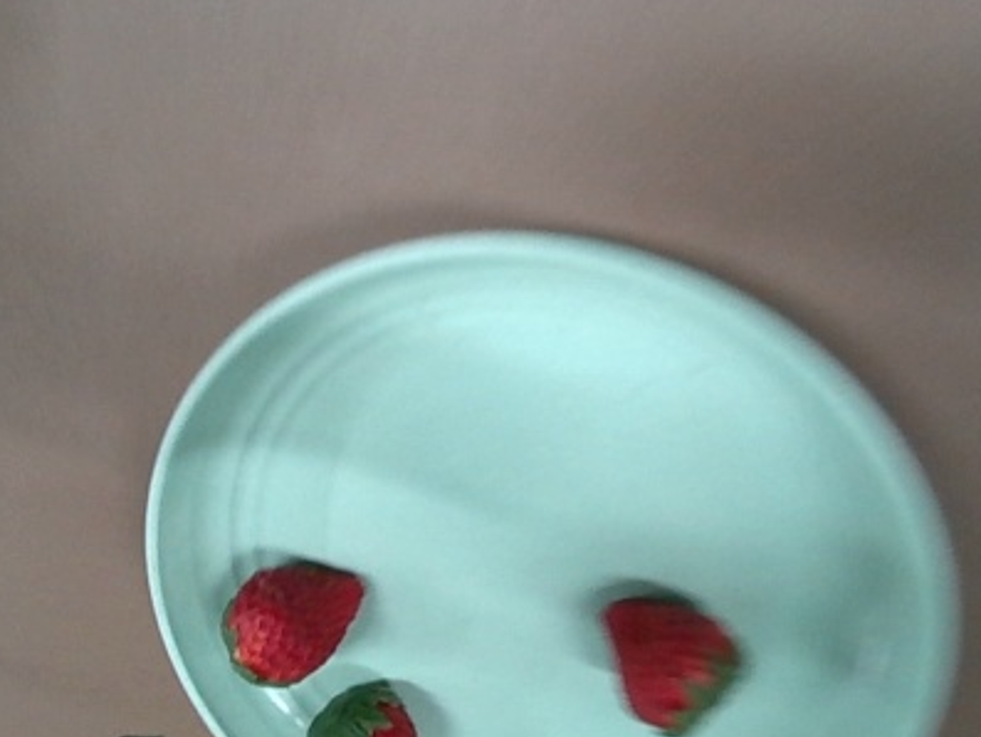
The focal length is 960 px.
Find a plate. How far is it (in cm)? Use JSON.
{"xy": [801, 453], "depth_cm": 22.4}
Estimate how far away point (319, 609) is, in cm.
25.7
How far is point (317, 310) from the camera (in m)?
0.223
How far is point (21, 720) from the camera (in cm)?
32.6
